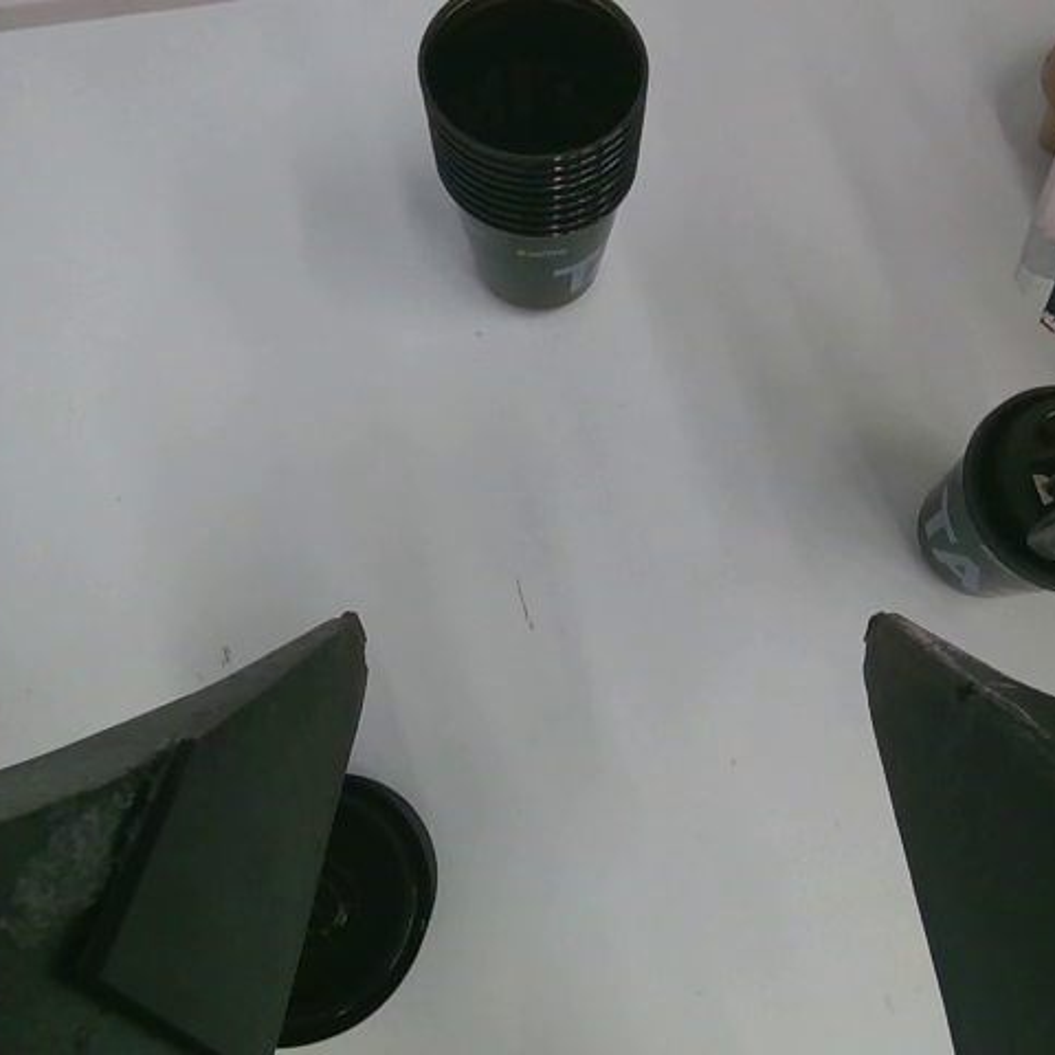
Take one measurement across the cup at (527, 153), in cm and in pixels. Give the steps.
Physical size ~ 8.1 cm
Edge pixels: (436, 153), (638, 153)
Size in pixels = 638 - 436 = 202 px
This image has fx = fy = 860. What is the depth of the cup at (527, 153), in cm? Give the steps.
Depth = focal length * physical size / size in pixels = 860 * 8.1 / 202 = 34.5 cm
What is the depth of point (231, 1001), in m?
0.10
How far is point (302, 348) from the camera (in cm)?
43.6
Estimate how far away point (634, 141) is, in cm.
34.9
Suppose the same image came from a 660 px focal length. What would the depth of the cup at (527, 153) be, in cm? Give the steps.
Depth = focal length * physical size / size in pixels = 660 * 8.1 / 202 = 26.5 cm
